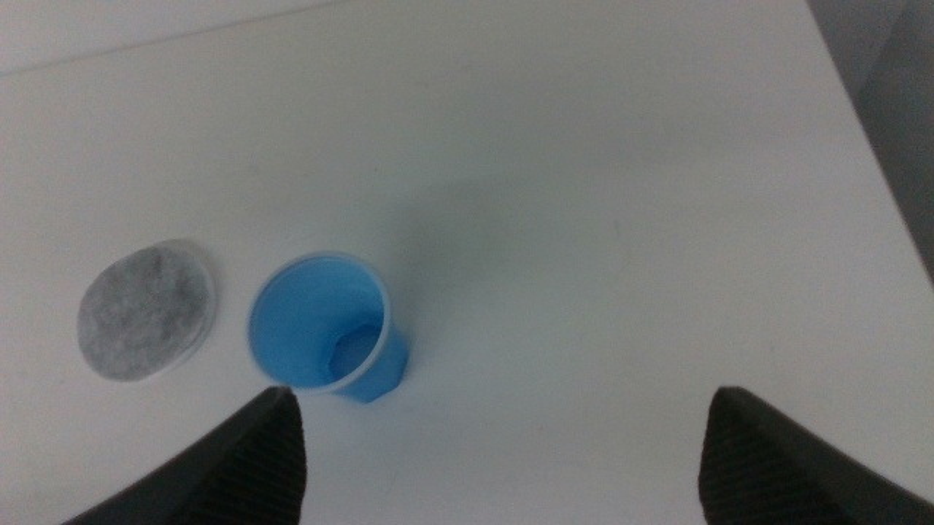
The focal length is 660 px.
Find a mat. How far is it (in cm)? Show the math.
Position in the image: (146, 314)
Edge pixels: (79, 345), (211, 279)
Size in the image = √((211 − 79)² + (345 − 279)²) = 148 px
True size ≈ 9.1 cm
Distance from the camera = focal length × true size / size in the image = 660 × 9.1 / 148 = 40.6 cm
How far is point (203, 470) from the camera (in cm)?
8.7
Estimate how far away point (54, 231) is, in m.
0.465
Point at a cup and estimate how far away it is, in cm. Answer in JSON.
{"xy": [329, 328], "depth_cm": 36.5}
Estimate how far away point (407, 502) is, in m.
0.339
